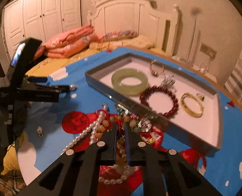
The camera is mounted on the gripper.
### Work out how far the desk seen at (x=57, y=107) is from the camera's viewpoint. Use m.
0.174

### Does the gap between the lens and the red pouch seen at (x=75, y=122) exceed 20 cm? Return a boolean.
False

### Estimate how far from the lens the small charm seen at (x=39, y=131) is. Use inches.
4.9

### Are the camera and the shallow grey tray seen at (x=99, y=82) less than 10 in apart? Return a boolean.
True

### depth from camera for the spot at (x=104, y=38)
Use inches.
35.0

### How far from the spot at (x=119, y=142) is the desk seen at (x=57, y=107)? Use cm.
14.5

